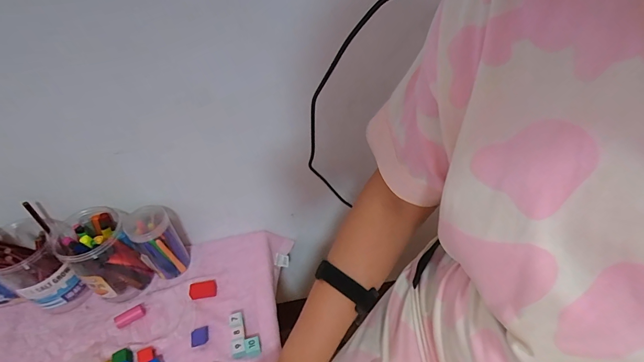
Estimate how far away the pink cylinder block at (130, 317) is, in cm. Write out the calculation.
Edge pixels: (115, 324), (145, 307)
Physical size: about 5.8 cm
Size in pixels = sqrt((145 - 115)^2 + (324 - 307)^2) = 34 px
Focal length: about 340 px
Distance = focal length * physical size / size in pixels = 340 * 5.8 / 34 = 58.0 cm
